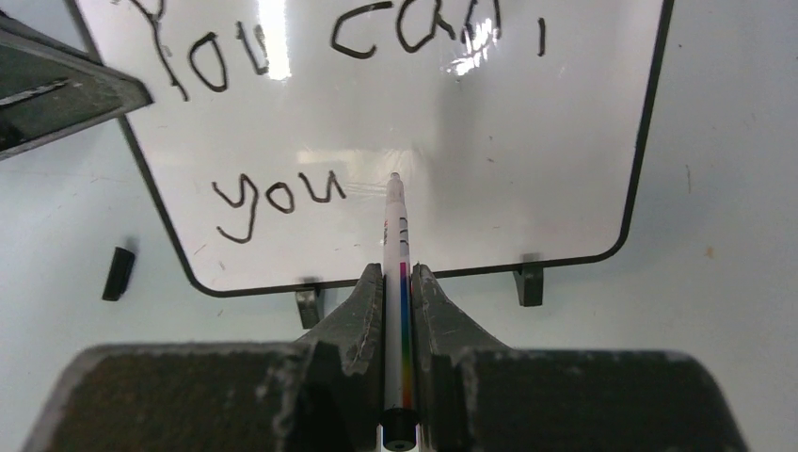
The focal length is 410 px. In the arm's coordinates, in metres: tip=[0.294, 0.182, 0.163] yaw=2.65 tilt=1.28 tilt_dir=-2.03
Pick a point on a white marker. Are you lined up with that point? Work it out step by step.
White marker: at (396, 226)
Where the gripper would land, going straight down: (400, 274)
Gap right in the image ≈ -0.002 m
Gap up in the image ≈ 0.021 m
Image right, in the arm's axes = (cos(yaw), sin(yaw)) = (cos(2.65), sin(2.65)) = (-0.882, 0.472)
Image up, in the arm's axes = (-sin(yaw), cos(yaw)) = (-0.472, -0.882)
Move = gap right × image right + gap up × image up = -0.002 × (-0.882, 0.472) + 0.021 × (-0.472, -0.882) = (-0.008, -0.019) m
Goal = tip + move = (0.294, 0.182) + (-0.008, -0.019) = (0.286, 0.163) m
Length of the move = √((-0.008)² + (-0.019)²) = 0.021 m
Lined up (within 0.02 m)? 0.021 ≥ 0.02, so no
